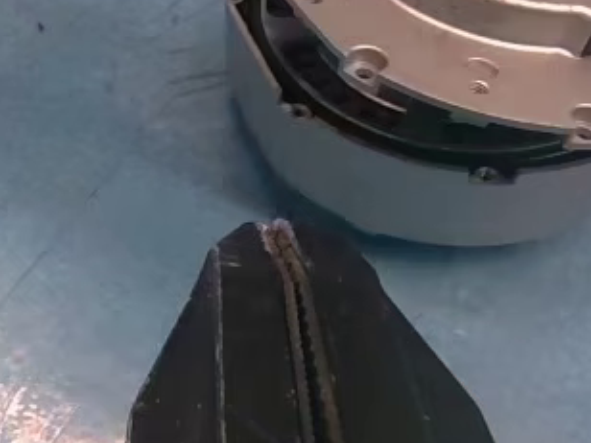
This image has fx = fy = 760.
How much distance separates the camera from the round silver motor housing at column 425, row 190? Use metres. 0.139 m.
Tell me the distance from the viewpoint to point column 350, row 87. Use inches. 5.4 in.
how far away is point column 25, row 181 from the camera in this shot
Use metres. 0.161 m.
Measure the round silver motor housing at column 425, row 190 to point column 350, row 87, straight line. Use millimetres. 23 mm.
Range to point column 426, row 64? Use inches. 5.0 in.
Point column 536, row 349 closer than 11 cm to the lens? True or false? False.
